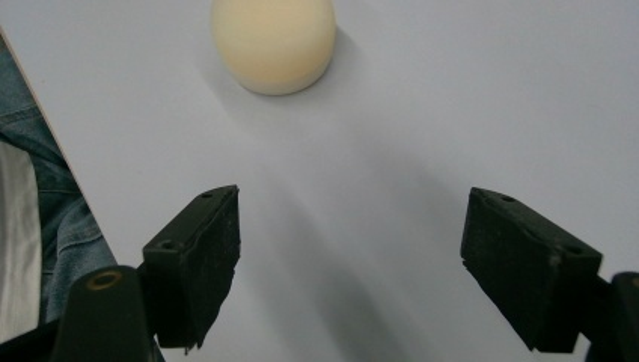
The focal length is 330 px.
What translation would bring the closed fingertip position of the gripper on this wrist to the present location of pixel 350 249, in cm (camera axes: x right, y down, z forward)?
(0.6, 2.5, 3.8)

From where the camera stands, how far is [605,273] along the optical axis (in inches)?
5.61

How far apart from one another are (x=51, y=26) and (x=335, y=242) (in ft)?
0.75

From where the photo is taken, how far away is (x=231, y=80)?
0.19 meters

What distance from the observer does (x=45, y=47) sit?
204mm

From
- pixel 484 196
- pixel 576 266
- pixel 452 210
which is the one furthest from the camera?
pixel 452 210

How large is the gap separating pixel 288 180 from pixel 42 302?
0.21 m

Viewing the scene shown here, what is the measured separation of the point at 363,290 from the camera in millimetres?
143

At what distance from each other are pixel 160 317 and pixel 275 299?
0.272 ft

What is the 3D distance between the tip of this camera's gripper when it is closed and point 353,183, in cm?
5.1

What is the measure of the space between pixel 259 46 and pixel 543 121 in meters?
0.15

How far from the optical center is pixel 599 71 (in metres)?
0.18

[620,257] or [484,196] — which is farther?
[620,257]

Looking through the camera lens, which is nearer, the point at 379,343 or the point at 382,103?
the point at 379,343

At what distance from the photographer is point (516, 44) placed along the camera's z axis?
7.59 inches

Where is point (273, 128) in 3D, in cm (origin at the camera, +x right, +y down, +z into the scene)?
(-2.4, -2.8, 17.6)

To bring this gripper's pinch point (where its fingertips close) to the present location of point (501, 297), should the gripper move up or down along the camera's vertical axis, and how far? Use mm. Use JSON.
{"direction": "down", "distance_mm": 22}

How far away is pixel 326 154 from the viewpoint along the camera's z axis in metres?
0.17

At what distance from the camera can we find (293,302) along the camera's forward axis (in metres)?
0.14

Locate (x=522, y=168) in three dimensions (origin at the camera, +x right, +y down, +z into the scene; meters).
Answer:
(0.101, -0.006, 0.162)

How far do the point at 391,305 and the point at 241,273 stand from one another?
0.07 meters

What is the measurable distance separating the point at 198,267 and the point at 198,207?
18 millimetres

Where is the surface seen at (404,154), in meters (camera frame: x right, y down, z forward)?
(0.044, -0.013, 0.168)

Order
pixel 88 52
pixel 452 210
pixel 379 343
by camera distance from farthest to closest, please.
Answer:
pixel 88 52, pixel 452 210, pixel 379 343

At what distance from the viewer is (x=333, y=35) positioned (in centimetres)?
16.9

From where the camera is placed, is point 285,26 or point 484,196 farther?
point 285,26

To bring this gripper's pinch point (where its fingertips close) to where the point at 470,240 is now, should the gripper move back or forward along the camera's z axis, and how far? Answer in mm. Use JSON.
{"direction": "back", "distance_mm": 20}
